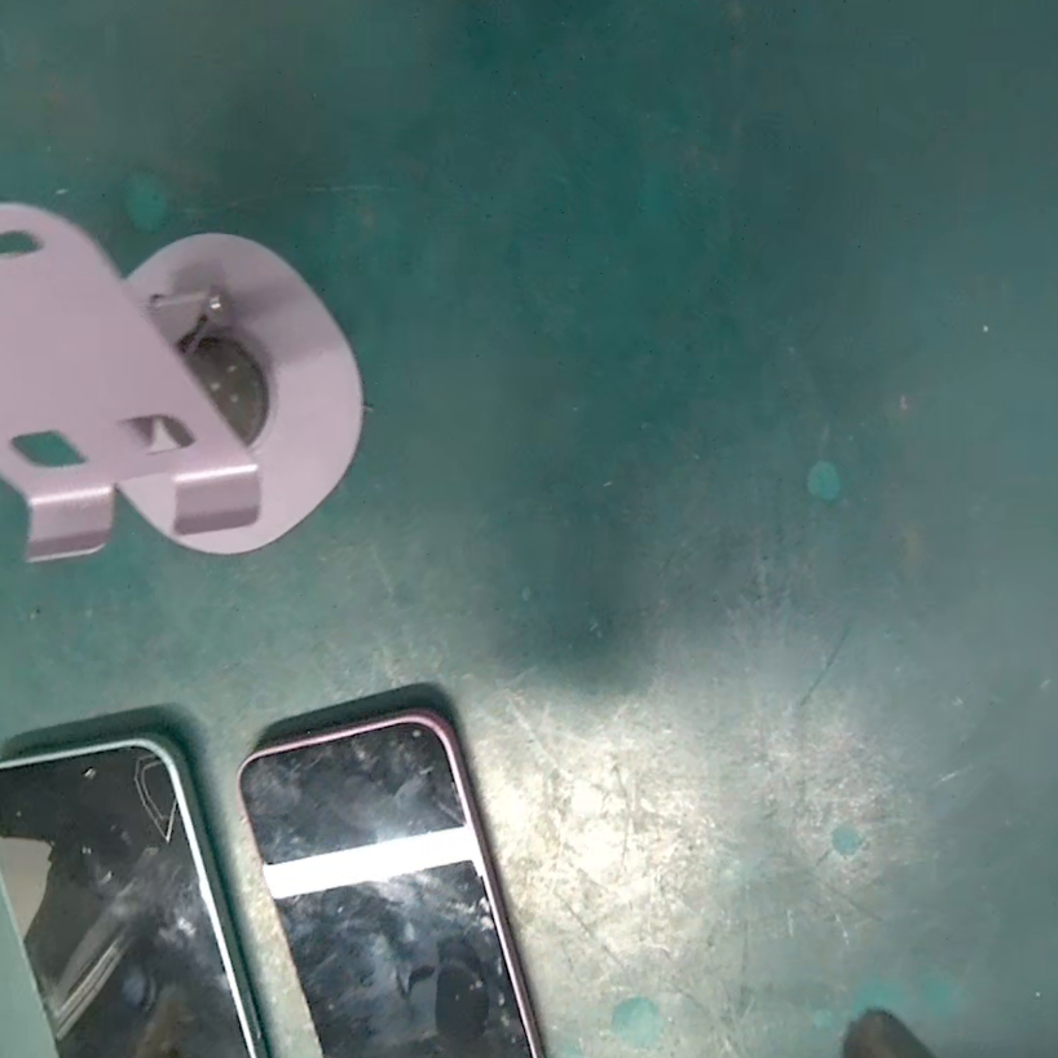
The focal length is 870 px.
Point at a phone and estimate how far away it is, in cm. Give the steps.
Position in the image: (380, 878)
Edge pixels: (299, 979), (505, 923)
Apparent size = √((505 - 299)² + (979 - 923)²) = 213 px
Physical size ≈ 7.2 cm
Depth = focal length × physical size / apparent size = 870 × 7.2 / 213 = 29.4 cm
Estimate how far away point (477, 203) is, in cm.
24.6
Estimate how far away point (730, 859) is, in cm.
27.0
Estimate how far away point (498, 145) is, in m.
0.243
